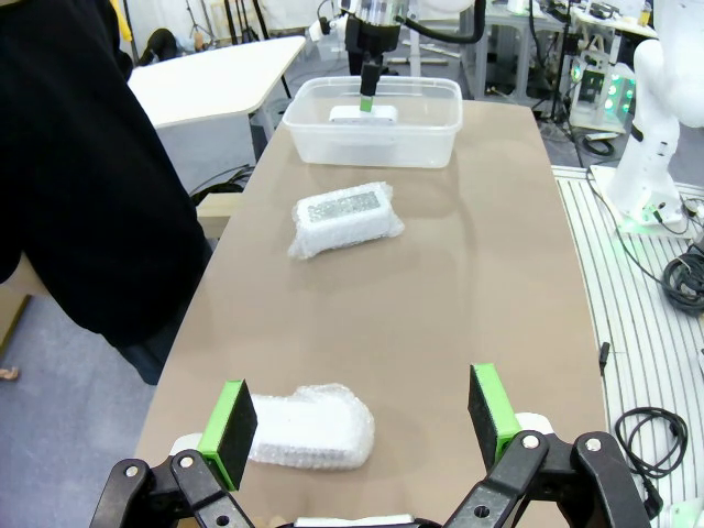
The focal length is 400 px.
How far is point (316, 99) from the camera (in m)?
0.808
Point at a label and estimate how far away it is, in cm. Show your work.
Position in the image: (343, 207)
Opposite edges: (308, 215), (376, 198)
Span in the image = sqrt((376 - 308)^2 + (215 - 198)^2) = 70 px
Physical span ≈ 10.8 cm
Depth = focal length * physical span / span in the image = 400 * 10.8 / 70 = 61.7 cm
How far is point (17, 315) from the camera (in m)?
1.773
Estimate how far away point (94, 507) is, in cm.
117.2
